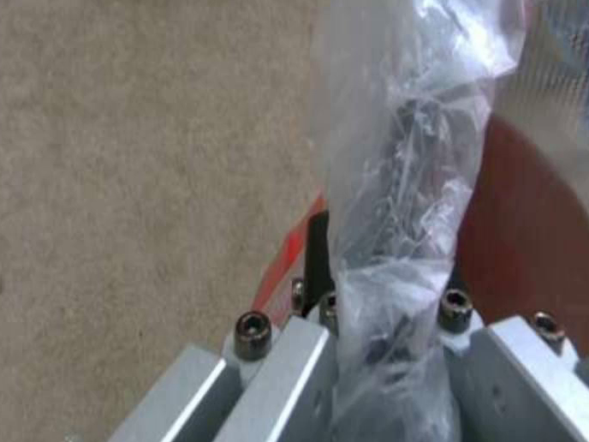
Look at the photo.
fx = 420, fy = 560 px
The real-world distance between pixel (226, 60) and pixel (162, 261) is approximately 22.3 centimeters.
In this image, the depth of pixel (151, 283) is roughly 44.3 centimeters.
Along the camera's viewing axis, pixel (226, 60) is 55.7 centimeters out.
Going straight from pixel (155, 92) to pixel (151, 283) covers 17.7 centimeters.
Between pixel (117, 349) and pixel (110, 36), the one that lies farther from the camera is pixel (110, 36).
The image puts pixel (155, 92) at a depth of 51.1 centimeters.
Pixel (129, 165) appears at a camera distance of 47.4 centimeters.
Going straight from pixel (129, 165) to pixel (110, 36) covers 13.4 centimeters.
